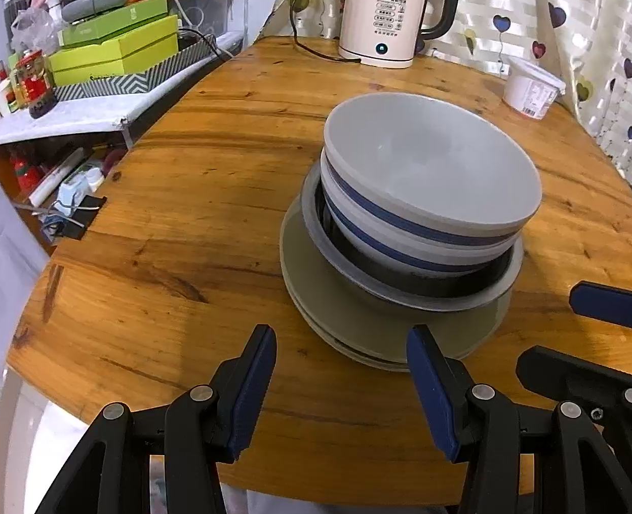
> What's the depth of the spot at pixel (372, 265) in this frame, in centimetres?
About 13.5 cm
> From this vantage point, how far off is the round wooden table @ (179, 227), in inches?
About 8.9 in
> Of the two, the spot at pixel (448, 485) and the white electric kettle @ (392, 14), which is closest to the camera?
The spot at pixel (448, 485)
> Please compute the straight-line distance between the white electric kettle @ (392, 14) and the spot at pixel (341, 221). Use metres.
About 0.477 m
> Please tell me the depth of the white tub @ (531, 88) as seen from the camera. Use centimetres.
About 37.3 cm
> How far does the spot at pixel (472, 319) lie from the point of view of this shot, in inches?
About 5.9 in
